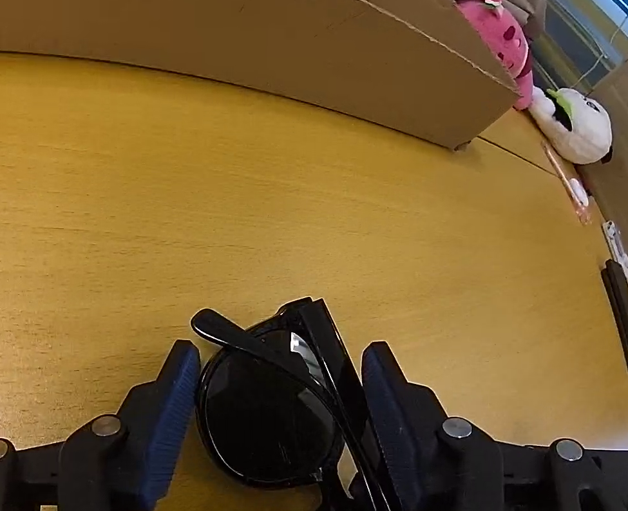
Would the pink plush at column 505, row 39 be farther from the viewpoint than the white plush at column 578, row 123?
No
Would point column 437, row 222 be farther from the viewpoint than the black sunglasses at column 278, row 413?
Yes
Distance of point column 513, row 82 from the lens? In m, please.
About 0.267m
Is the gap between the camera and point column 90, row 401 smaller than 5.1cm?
No
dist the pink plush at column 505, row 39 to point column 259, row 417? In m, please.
About 0.592m
